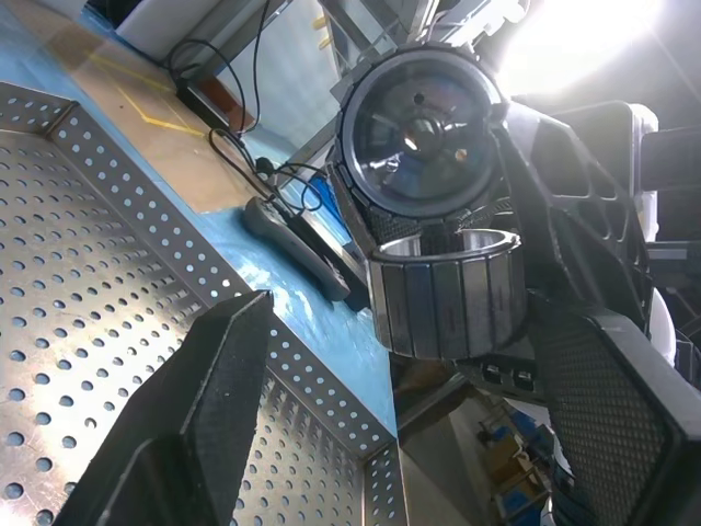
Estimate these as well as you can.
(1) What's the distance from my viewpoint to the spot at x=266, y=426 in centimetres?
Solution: About 30.4 cm.
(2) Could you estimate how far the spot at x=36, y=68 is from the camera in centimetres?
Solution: About 41.2 cm.
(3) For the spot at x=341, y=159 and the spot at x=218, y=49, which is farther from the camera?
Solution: The spot at x=218, y=49.
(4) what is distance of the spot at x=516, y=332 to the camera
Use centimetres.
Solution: About 9.7 cm.
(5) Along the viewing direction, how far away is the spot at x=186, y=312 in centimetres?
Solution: About 32.1 cm.
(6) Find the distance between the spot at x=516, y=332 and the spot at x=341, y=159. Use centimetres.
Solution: About 6.1 cm.
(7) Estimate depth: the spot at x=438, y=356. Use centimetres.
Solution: About 9.5 cm.
